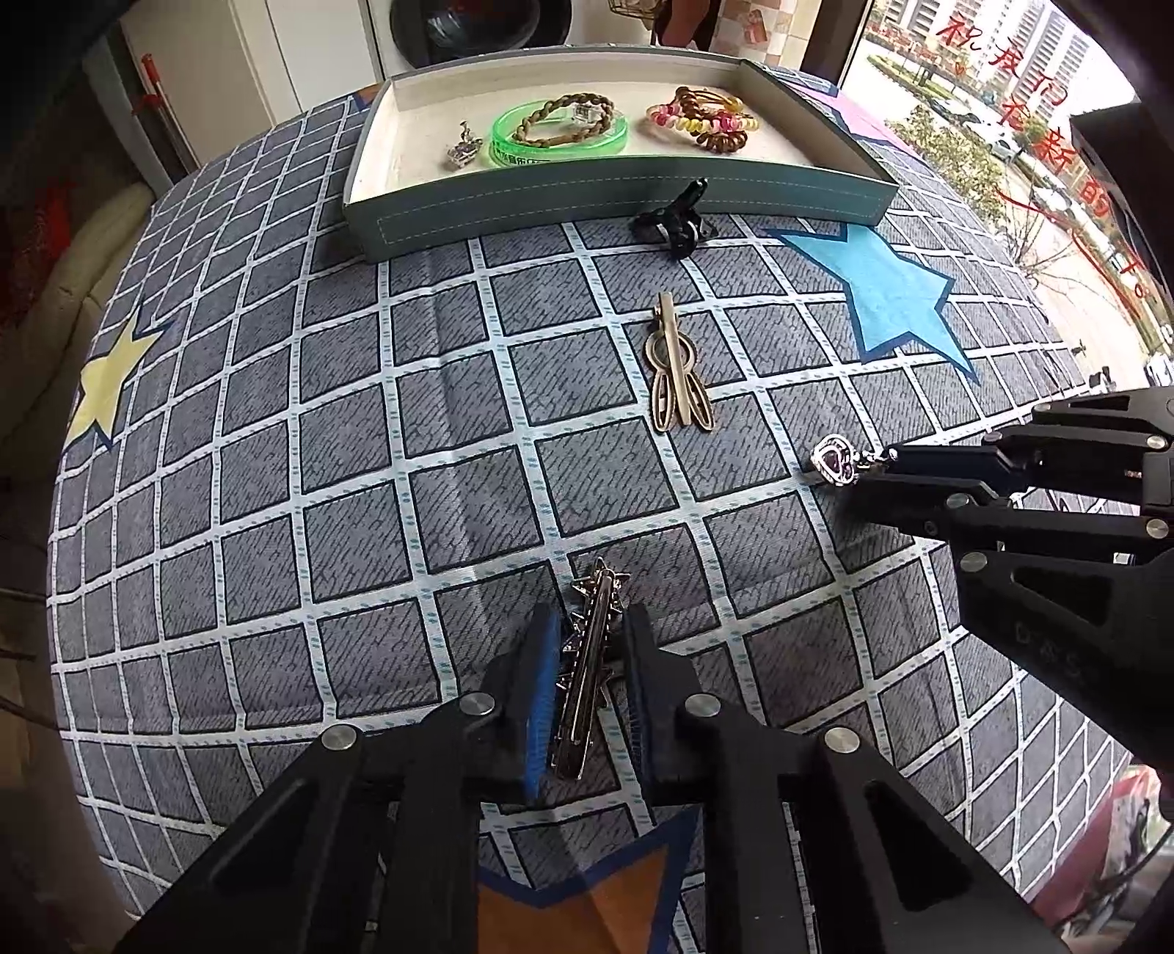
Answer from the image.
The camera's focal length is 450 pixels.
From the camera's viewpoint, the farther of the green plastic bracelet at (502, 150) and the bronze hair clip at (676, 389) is the green plastic bracelet.
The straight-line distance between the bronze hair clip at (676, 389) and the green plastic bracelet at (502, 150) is 7 inches.
